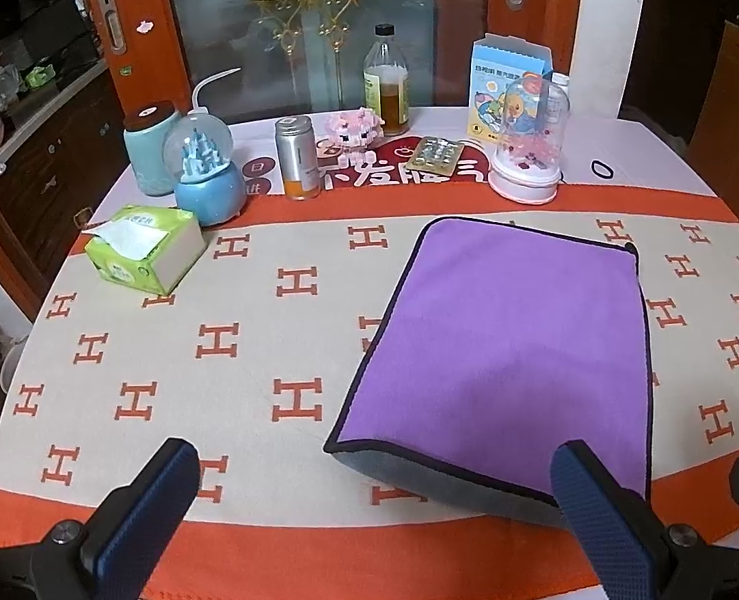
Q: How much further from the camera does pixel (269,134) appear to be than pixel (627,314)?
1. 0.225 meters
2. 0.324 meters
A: 2
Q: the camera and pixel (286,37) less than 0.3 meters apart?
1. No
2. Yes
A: 1
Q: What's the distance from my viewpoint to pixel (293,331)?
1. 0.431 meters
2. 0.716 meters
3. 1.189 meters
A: 1
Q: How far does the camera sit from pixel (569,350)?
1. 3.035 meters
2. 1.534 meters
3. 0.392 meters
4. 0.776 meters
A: 3
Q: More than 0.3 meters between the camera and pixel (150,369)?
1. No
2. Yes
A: 2
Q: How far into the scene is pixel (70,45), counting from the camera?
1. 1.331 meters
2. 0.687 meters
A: 1
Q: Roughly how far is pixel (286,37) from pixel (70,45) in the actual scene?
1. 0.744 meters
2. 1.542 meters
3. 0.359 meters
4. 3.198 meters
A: 2
